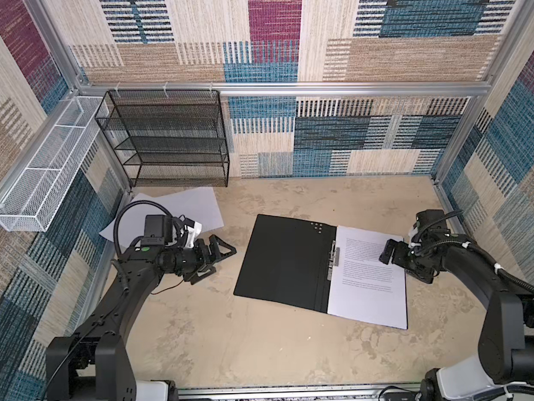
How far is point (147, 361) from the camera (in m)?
0.836
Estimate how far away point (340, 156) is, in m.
1.210
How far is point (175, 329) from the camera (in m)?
0.881
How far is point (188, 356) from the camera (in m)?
0.841
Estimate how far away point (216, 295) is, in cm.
94.6
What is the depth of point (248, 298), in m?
0.919
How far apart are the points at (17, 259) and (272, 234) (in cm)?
67.4
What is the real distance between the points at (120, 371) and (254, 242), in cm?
65.2
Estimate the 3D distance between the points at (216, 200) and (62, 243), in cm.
48.6
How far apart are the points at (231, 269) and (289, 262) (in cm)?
18.2
